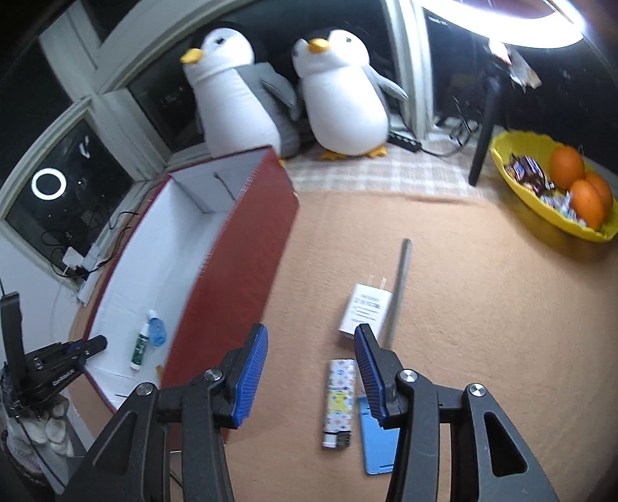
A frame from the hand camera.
Between the flat blue card @ column 377, row 444 and the brown table @ column 464, row 309, which is further from where the shot was taken?
=> the brown table
Between the spot at column 424, row 147 and the slim grey rod @ column 400, row 290, which is further from where the shot was taken?
=> the spot at column 424, row 147
Between the spot at column 383, row 316 and the spot at column 204, row 265, which is further from where the shot was taken?
=> the spot at column 383, row 316
Between the spot at column 391, row 126 and the white charger @ column 365, row 311, which is further from where the shot was taken?
=> the spot at column 391, row 126
Between the lighter @ column 340, row 402 and the spot at column 173, row 174, which is further from where the shot was taken?
=> the spot at column 173, row 174
Between the spot at column 423, row 265 and the spot at column 196, row 89, which is further from where the shot was taken?
=> the spot at column 196, row 89
how far the spot at column 204, row 265 from the lighter @ column 340, row 402
=> 0.155 m
From the slim grey rod @ column 400, row 290, how far is the spot at column 173, row 174?
=> 0.347 m
